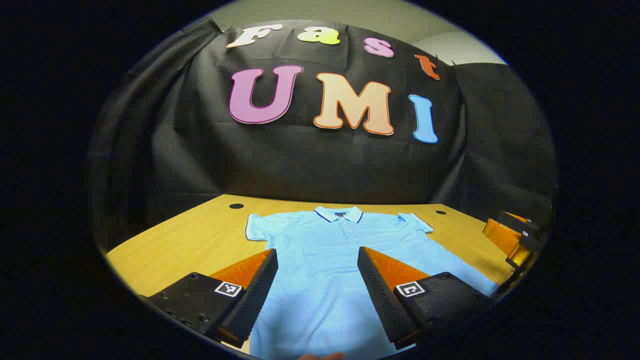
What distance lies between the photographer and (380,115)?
1.904 ft

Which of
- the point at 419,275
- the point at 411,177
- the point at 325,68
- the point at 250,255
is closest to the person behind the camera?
the point at 419,275

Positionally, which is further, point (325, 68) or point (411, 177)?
point (411, 177)

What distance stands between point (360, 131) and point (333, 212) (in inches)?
14.49

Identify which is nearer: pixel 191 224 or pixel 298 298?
pixel 298 298

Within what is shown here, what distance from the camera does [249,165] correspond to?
0.594 m

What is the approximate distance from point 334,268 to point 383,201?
0.518m

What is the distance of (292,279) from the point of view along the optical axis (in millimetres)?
202

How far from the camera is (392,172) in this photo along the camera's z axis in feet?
2.102

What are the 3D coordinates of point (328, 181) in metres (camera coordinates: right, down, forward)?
(0.034, -0.005, 0.637)

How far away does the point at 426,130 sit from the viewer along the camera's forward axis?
603 millimetres

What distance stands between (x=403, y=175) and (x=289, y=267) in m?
0.627

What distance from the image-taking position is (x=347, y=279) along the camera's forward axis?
20.4 centimetres

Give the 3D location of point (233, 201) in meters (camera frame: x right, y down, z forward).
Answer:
(-0.336, 0.080, 0.548)

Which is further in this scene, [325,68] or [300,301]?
[325,68]

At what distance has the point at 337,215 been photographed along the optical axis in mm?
491

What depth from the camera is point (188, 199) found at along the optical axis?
54.2 centimetres

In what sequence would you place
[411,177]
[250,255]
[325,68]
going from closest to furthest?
[250,255], [325,68], [411,177]

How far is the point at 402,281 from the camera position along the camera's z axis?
72mm

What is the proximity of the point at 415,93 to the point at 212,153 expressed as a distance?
0.983m

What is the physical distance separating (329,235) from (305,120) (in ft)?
1.530

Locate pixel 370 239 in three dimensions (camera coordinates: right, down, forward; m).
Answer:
(0.120, 0.154, 0.350)

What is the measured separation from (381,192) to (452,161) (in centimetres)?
49.1
